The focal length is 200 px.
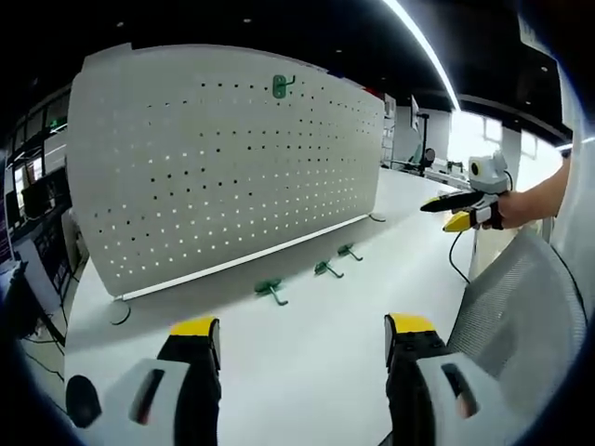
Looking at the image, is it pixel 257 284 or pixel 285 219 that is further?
pixel 285 219

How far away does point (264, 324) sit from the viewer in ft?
0.772

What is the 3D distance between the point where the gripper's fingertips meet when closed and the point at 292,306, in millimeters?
159

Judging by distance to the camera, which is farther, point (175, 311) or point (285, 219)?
point (285, 219)

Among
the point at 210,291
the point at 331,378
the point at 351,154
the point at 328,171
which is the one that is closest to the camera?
the point at 331,378

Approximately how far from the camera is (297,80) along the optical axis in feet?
0.931

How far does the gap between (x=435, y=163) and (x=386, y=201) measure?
3.495 metres

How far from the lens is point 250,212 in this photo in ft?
1.096

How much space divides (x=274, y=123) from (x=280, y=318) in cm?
30.4

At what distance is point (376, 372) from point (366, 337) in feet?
0.176

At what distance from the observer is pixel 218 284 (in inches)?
11.70

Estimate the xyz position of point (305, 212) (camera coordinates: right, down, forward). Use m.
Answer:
(0.010, -0.032, 0.420)

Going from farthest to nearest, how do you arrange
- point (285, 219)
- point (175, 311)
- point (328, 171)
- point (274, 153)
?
point (328, 171), point (285, 219), point (274, 153), point (175, 311)

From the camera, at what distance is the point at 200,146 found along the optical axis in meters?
0.237

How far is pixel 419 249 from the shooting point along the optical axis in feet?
1.386

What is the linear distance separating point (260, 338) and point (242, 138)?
0.936 ft

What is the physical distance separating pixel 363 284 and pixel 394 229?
28.8 centimetres

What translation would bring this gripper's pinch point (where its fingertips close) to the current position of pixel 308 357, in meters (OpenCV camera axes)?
(0.011, 0.101, 0.069)

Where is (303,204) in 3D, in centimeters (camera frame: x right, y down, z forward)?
(0.6, -4.7, 40.9)

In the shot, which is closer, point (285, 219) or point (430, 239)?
point (285, 219)

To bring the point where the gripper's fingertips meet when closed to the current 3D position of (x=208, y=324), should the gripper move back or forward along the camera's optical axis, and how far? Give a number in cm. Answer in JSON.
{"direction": "back", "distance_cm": 3.4}

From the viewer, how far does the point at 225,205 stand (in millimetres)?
298

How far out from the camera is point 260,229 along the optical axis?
0.361 m

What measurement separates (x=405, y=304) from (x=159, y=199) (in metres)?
0.406

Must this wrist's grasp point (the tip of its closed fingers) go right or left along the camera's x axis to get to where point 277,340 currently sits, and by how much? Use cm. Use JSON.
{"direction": "left", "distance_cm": 2.6}

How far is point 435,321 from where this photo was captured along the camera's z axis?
22.6cm

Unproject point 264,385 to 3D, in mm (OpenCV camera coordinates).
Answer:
(-38, 167, 156)
